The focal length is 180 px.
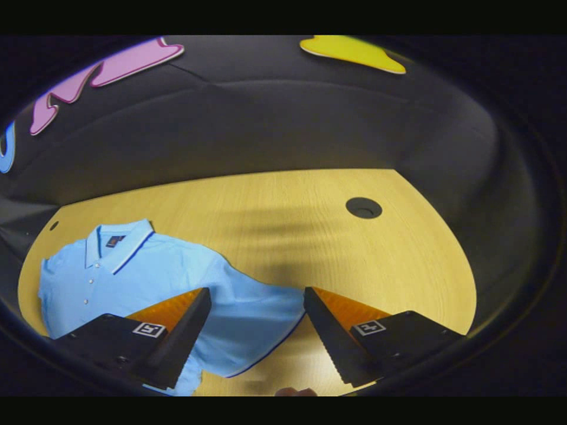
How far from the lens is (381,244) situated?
0.715 feet

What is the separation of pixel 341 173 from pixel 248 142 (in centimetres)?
20.1

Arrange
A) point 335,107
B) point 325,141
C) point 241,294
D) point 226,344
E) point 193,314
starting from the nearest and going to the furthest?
1. point 193,314
2. point 226,344
3. point 241,294
4. point 335,107
5. point 325,141

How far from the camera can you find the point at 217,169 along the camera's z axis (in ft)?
1.115

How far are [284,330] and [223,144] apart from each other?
33.2 cm

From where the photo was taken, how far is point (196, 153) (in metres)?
0.295

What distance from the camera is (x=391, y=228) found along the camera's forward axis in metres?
0.239

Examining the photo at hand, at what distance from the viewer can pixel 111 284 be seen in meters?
0.137

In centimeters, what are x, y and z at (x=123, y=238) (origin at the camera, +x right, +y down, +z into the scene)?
(-26.4, 4.4, 20.3)

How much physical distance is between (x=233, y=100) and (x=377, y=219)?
30.6cm

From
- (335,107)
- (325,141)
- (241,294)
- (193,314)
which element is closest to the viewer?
(193,314)

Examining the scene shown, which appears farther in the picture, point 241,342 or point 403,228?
point 403,228

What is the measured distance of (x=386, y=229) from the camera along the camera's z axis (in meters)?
0.238

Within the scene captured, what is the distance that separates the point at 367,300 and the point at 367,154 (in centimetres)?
33.1

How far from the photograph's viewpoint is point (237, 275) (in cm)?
17.9

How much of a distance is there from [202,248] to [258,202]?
0.393 ft

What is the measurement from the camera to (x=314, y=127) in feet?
0.928

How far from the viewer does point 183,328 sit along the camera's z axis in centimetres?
6.4

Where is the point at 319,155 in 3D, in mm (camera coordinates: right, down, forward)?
(78, -133, 345)

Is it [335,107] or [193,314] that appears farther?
[335,107]

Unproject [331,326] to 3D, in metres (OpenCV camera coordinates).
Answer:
(0.032, 0.073, 0.079)

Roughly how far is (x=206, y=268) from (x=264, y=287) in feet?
0.233

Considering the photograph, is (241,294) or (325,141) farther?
(325,141)
